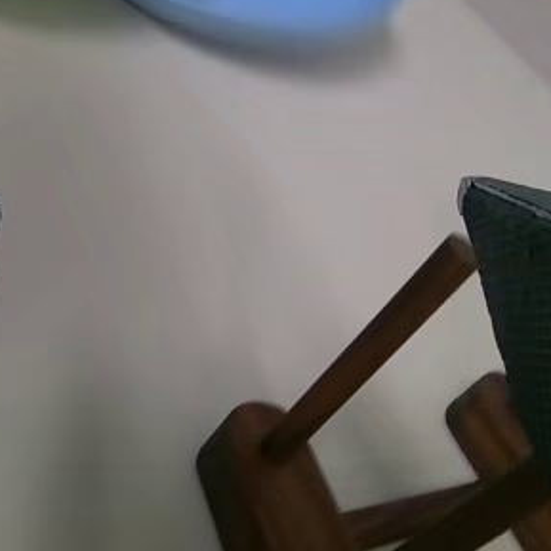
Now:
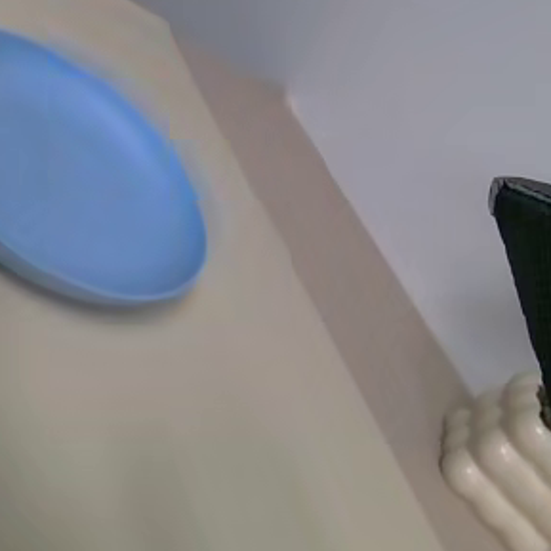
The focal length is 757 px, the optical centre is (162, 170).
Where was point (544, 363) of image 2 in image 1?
on the gripper
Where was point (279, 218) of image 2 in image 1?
[474, 2]
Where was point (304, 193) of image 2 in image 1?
out of view
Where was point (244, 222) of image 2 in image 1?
[438, 7]
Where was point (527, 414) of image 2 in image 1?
out of view
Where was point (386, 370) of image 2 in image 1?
out of view
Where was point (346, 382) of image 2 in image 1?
out of view
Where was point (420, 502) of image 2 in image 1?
out of view
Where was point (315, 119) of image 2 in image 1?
out of view
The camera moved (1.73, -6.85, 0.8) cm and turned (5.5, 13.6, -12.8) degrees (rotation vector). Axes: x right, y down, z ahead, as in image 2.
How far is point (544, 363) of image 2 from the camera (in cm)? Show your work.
Match in image 1: it moves with the camera, so can't triangulate
Estimated depth ≈ 8.9 cm
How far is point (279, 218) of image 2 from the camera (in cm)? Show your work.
Match in image 1: (474, 2)
Lens distortion: small
Without the rotation = (474, 2) rotated by (-5.5, -13.6, 12.8) degrees = (297, 133)
Disparity in y = 133 − 218 = -85 px
Pixels from centre = 133 − 170 = -37 px
Depth = (focal length × move down − pixels from centre × move ahead) / disparity = (757 × (-6.85) − (-37) × 0.8) / (-85) = (-5185.45 − (-29.6)) / (-85) = -5155.85 / (-85) = 60.7 cm
